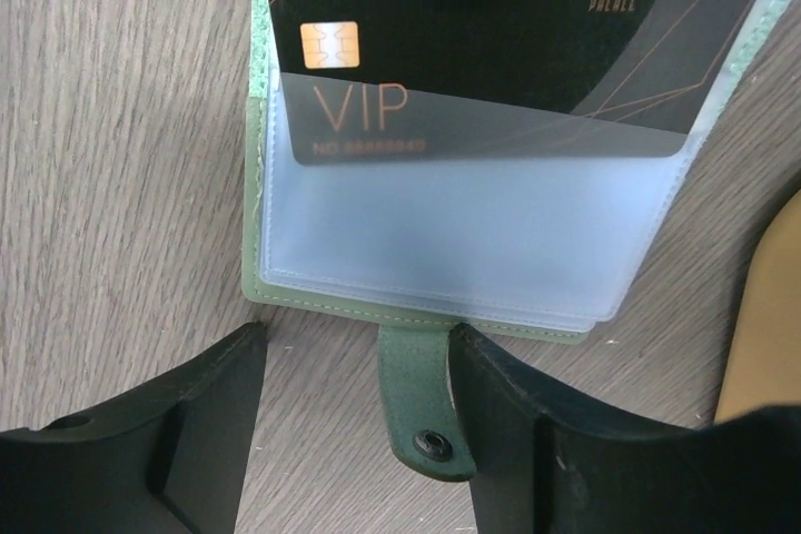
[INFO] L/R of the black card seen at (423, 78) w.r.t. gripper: right
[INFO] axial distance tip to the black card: 0.4 inches
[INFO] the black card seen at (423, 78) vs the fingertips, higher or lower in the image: higher
